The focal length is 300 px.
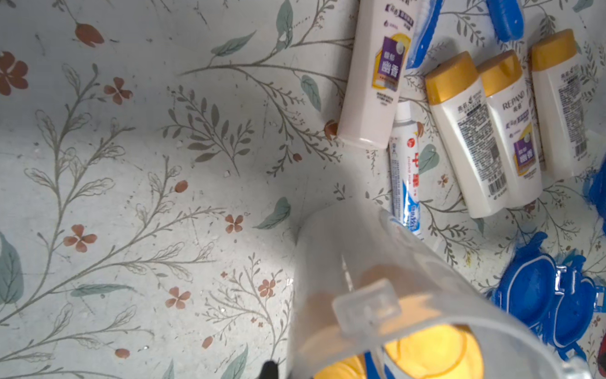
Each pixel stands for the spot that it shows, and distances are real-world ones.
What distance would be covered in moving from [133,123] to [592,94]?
0.43 meters

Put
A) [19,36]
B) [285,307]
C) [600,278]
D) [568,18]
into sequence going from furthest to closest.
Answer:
1. [600,278]
2. [568,18]
3. [285,307]
4. [19,36]

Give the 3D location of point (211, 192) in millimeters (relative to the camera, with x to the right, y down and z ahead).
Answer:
(-55, 2, 179)

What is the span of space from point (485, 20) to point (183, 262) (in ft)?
0.93

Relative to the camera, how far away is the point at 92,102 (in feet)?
0.49

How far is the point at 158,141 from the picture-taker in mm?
164

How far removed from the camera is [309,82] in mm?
199

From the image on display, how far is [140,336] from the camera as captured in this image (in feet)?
0.56

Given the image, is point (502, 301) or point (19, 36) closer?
point (19, 36)

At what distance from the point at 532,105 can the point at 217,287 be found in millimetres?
313

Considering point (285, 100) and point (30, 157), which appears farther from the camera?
point (285, 100)

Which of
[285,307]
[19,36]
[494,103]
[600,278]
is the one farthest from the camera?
[600,278]

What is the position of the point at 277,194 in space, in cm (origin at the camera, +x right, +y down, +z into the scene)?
(-1.8, 0.4, 19.8)

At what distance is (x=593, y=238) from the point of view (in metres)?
0.38

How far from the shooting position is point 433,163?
25.5cm

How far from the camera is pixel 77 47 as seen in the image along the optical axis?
143mm

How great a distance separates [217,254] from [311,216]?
6.8 centimetres

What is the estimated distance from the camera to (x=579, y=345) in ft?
1.32

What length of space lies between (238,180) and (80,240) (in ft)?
0.29

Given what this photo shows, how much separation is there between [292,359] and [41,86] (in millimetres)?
161

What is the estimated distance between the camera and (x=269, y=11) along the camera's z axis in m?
0.18

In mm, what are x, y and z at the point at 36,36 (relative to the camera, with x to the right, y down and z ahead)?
(-124, -66, 135)

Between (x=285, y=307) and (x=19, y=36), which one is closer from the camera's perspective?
(x=19, y=36)
